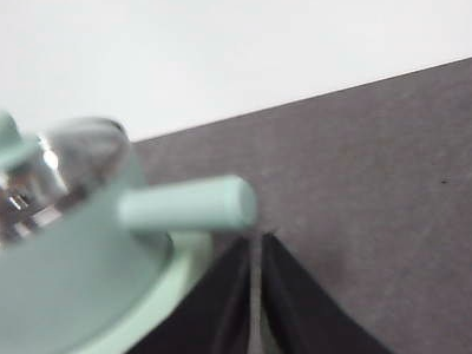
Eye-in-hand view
Q1. Swinging the camera right or left would put the pot at [32, 248] farther from the centre of view. Which is it?
1) left
2) right
A1. 2) right

Q2. If the camera image were accidentally flipped horizontally once, which side of the gripper would the lid be on, right or left?
1) left
2) right
A2. 2) right

